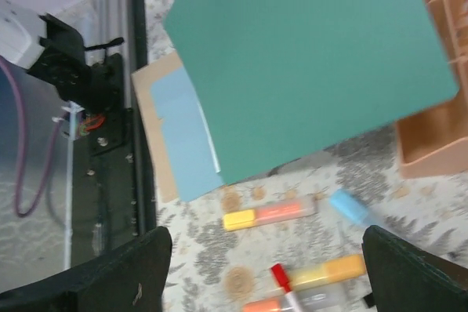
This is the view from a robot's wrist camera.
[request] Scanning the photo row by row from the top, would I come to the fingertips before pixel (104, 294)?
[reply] Yes.
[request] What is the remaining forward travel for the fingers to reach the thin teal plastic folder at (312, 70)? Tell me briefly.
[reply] 19.9 cm forward.
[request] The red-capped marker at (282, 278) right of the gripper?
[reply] yes
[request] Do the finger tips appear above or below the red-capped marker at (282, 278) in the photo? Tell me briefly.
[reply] In the photo, the finger tips are above the red-capped marker at (282, 278).
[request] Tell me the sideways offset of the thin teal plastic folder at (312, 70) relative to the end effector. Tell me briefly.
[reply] About 4.0 cm to the right, I think.
